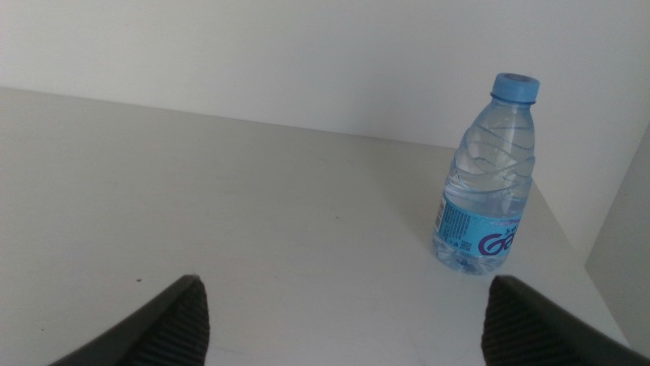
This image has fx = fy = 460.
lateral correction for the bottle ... right: 118 mm
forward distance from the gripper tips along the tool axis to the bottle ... 228 mm
